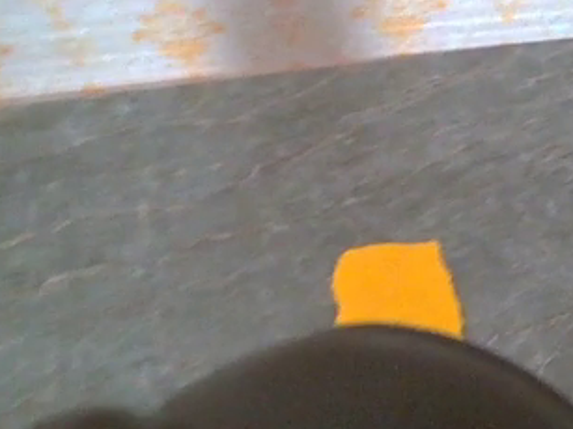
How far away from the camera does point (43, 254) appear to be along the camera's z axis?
16.98 inches

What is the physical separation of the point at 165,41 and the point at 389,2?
0.149 m

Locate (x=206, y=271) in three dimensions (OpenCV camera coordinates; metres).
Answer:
(-0.041, 0.030, 0.400)

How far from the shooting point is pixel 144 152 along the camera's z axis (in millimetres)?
469

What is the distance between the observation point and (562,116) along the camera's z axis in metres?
0.416

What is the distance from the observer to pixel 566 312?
0.338 m

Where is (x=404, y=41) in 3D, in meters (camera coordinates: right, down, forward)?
(0.077, -0.114, 0.473)

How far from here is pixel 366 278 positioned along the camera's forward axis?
14.71 inches

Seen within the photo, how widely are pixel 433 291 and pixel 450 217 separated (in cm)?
4.8

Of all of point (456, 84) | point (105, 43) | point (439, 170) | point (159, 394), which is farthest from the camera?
point (105, 43)

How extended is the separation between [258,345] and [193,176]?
0.415ft

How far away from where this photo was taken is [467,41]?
18.45 inches

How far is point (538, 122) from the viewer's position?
417 mm

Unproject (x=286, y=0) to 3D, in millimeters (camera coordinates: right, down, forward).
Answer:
(0, -134, 457)

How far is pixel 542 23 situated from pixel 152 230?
0.276 metres

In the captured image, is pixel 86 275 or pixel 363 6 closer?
pixel 86 275

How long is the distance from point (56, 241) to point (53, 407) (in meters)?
0.104

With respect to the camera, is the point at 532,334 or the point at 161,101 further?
the point at 161,101

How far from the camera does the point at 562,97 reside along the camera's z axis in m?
0.426

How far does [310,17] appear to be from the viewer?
18.30 inches

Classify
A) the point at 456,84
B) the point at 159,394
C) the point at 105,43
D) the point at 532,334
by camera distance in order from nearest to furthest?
the point at 532,334 < the point at 159,394 < the point at 456,84 < the point at 105,43

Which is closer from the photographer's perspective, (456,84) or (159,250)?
(159,250)

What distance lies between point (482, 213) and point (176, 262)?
0.548ft
